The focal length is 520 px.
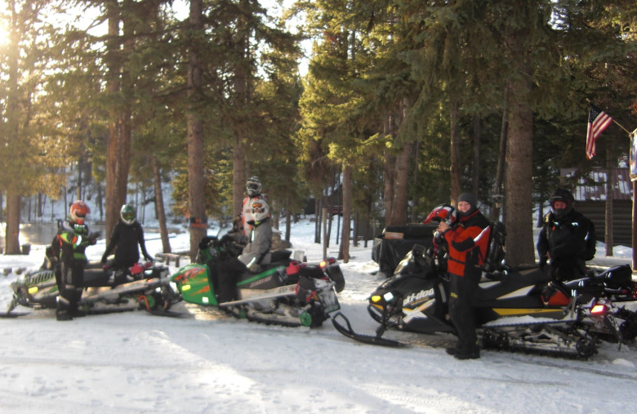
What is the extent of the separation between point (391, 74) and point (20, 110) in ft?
31.8

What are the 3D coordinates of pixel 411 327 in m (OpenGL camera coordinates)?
(1.10, -1.44, -6.25)

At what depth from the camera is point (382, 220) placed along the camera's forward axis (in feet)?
140

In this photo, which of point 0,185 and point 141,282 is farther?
point 0,185

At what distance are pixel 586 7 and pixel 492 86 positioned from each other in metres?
2.09

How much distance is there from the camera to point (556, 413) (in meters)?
4.02

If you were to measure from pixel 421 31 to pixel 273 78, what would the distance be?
531cm

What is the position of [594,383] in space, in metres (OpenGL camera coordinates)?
(2.53, -1.61, -4.80)

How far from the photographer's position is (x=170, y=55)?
10.5 meters

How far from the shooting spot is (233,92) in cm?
1241

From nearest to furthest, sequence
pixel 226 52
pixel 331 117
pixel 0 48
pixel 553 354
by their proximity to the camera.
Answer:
pixel 553 354, pixel 226 52, pixel 0 48, pixel 331 117

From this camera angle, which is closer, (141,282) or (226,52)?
(141,282)

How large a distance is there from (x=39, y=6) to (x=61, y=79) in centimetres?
439

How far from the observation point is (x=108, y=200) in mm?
13671

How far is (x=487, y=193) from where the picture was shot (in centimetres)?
2902

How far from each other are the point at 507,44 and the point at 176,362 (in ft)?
25.0

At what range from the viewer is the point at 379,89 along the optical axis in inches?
350

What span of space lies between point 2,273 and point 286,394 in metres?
11.3

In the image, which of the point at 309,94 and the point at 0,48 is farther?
the point at 309,94

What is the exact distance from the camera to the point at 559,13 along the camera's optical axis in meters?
8.57

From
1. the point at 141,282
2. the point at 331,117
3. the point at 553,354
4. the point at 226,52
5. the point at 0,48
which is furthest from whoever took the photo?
the point at 331,117

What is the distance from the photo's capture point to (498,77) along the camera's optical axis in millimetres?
8577

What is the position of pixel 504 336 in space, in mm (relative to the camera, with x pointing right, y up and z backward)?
(2077, -1452, -5863)
